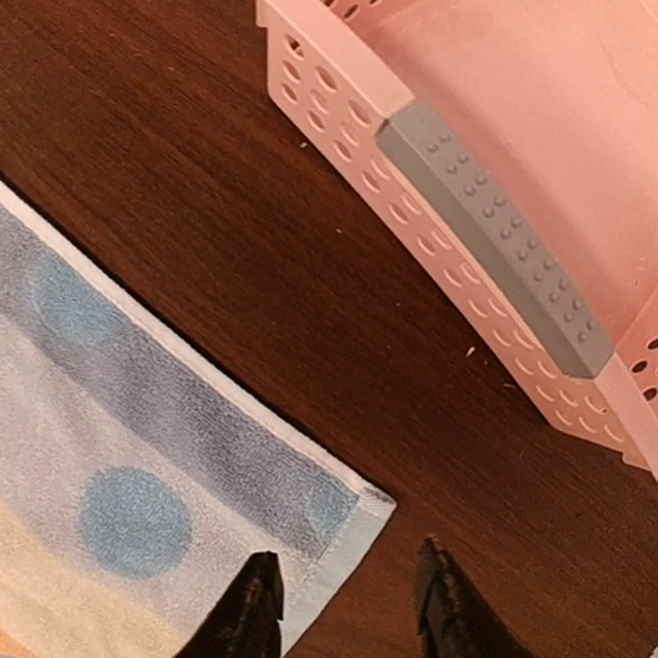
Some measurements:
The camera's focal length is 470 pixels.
1. Counting pixel columns from the left edge, does the spotted towel @ [90, 481] come after the middle column?
[A] yes
[B] no
[B] no
2. Between saying the spotted towel @ [90, 481] is on the photo's right and saying it is on the photo's left, which is the mistake, the first or the second?
[A] the second
[B] the first
[B] the first
